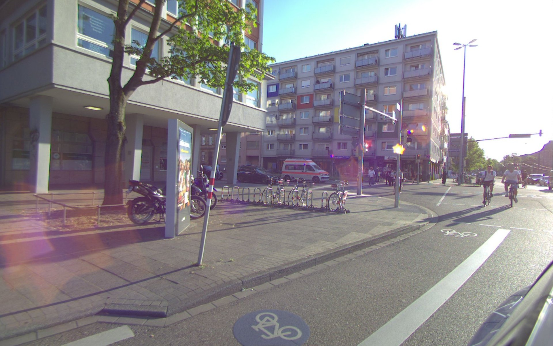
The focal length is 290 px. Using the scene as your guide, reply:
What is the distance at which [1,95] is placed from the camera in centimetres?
1388

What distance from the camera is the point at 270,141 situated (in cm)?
5677

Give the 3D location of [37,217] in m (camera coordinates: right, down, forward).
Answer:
(-6.04, 1.19, 7.35)

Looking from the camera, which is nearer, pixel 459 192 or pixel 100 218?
pixel 100 218

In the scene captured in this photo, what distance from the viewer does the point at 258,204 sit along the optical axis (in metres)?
11.5

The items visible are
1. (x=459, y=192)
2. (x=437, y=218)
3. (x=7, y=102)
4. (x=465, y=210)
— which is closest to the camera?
(x=437, y=218)

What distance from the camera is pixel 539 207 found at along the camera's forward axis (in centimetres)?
1196

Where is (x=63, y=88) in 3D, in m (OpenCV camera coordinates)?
(-8.00, -2.97, 10.94)

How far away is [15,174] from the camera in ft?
48.7

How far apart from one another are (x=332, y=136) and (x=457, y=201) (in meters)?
36.1

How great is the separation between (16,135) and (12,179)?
3.02 meters

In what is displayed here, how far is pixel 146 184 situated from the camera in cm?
681

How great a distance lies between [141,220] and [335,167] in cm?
4626

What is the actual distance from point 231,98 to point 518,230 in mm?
8042

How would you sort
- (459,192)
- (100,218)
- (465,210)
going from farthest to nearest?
(459,192)
(465,210)
(100,218)

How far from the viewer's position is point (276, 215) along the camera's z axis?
867 cm

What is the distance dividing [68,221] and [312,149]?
4581 centimetres

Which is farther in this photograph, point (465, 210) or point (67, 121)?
point (67, 121)

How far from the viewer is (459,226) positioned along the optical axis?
789 cm

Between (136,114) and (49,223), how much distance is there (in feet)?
32.0

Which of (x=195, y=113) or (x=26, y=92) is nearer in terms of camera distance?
(x=26, y=92)

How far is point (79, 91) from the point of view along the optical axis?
36.7ft

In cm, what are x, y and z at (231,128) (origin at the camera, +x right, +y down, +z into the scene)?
(-303, -292, 2097)
